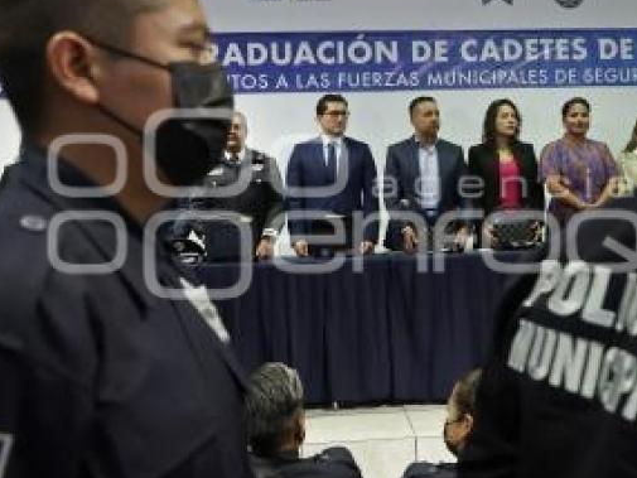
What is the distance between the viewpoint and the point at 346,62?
691cm

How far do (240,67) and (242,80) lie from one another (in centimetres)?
10

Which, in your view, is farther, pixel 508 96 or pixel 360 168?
pixel 508 96

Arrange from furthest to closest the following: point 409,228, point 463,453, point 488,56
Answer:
point 488,56, point 409,228, point 463,453

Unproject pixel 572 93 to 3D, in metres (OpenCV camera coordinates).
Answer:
(2.08, -1.19, 6.88)

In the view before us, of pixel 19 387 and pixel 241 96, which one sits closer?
pixel 19 387

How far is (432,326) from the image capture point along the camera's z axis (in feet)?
16.2

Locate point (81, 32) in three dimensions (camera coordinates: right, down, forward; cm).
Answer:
(-27, -24, 101)

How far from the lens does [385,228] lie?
6.48 meters

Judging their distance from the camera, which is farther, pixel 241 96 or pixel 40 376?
pixel 241 96

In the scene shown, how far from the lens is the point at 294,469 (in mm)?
2108

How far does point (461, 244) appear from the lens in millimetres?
5188

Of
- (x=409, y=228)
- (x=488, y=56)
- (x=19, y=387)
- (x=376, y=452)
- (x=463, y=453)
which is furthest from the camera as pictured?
(x=488, y=56)

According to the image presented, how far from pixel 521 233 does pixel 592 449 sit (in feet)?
14.5

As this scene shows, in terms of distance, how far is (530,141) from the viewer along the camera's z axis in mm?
6931

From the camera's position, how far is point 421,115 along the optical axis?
5.77m

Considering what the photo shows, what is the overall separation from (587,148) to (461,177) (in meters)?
1.01

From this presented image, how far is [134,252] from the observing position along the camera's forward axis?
98 centimetres

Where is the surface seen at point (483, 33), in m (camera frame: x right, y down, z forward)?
(1.34, -1.68, 6.87)

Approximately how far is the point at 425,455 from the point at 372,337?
976mm

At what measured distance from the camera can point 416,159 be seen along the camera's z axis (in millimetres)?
5796

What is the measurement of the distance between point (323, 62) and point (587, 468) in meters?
6.28

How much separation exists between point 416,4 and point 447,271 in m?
2.88
